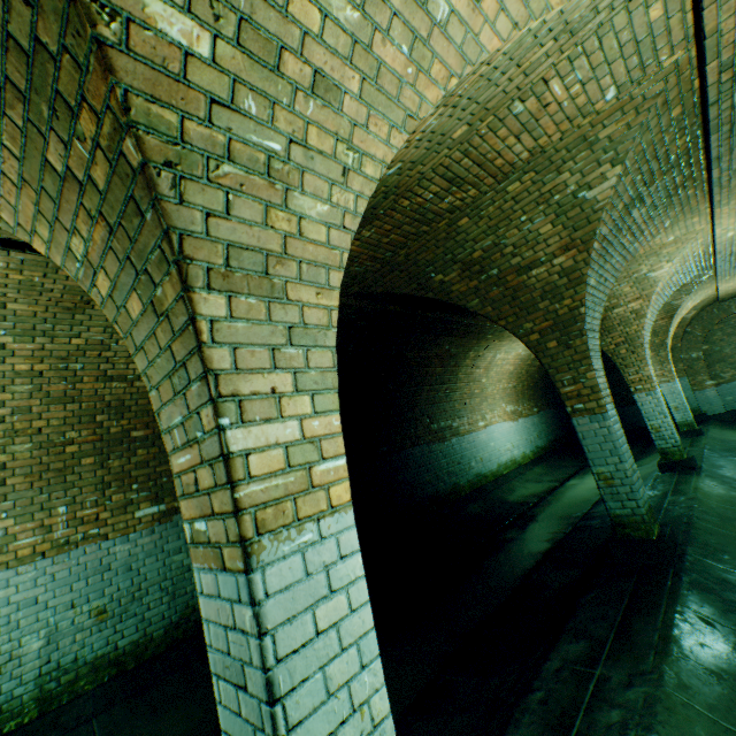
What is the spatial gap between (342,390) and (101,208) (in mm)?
6715

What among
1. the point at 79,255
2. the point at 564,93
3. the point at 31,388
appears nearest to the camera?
the point at 79,255

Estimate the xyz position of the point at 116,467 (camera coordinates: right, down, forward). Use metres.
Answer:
(-3.45, 1.37, 5.06)

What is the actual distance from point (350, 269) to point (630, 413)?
58.4 feet

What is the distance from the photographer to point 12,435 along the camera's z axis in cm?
430

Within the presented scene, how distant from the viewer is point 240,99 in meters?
1.29

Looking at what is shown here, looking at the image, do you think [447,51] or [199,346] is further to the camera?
[447,51]

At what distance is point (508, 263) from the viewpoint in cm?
475

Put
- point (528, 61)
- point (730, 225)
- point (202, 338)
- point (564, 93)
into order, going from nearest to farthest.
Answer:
point (202, 338), point (528, 61), point (564, 93), point (730, 225)

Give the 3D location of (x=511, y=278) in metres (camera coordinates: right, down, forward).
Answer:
(1.90, -1.18, 4.89)

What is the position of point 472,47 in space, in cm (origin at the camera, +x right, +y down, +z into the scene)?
(54, -166, 191)

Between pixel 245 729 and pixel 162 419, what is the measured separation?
3.68 feet

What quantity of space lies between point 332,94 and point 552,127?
2.64 meters

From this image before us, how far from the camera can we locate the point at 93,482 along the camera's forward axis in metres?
4.86

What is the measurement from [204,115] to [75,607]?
5.74 meters

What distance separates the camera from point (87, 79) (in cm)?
108

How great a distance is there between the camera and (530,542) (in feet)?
24.6

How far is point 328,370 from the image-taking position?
158 cm

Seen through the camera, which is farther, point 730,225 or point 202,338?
point 730,225

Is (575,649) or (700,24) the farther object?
(575,649)

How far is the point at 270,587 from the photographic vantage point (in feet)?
3.87

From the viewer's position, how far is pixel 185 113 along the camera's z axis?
1.19 metres

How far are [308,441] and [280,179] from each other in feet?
3.39
